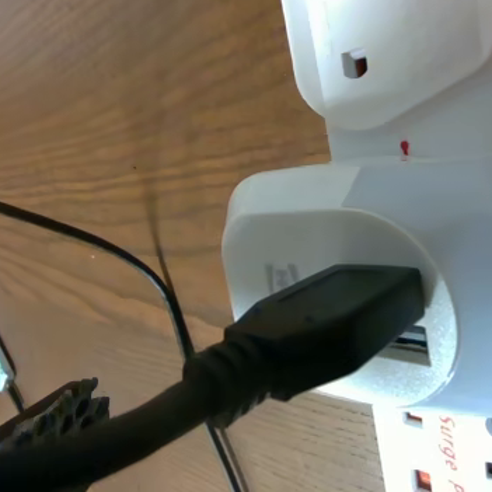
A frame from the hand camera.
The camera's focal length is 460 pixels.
* **TCP to the white rounded adapter block near (387, 42) along tool axis:** 3.2 cm
* **the white rounded adapter block near (387, 42) left-right relation to gripper:** right
* **the white rounded adapter block near (387, 42) vert. offset from the tool axis, wrist cam:** 6.9 cm up
